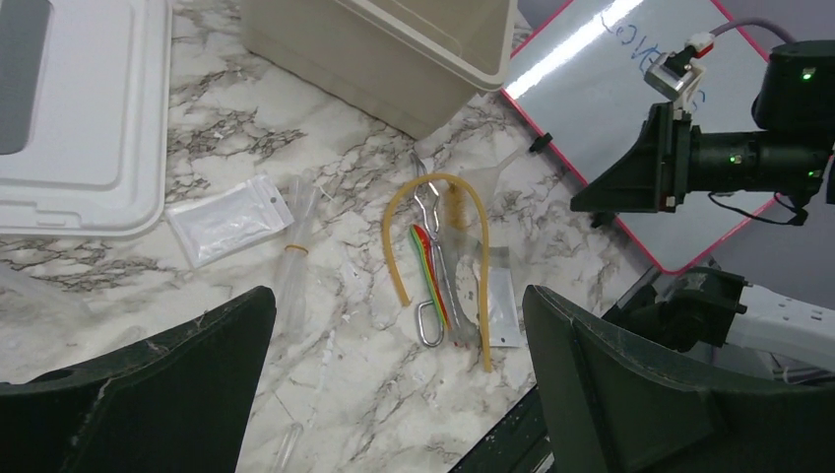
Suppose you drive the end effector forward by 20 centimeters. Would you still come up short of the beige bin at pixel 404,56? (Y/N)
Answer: Y
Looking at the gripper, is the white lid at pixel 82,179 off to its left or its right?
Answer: It's left for the white lid at pixel 82,179.
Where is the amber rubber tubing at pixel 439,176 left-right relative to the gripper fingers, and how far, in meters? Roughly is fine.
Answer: It's 0.03 meters to the right.
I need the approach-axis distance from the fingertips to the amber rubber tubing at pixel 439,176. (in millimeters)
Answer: About 306 millimeters, forward only.
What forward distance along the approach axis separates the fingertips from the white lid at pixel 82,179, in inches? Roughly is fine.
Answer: The white lid at pixel 82,179 is 7 inches ahead.
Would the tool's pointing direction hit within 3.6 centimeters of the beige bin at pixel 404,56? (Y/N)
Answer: N
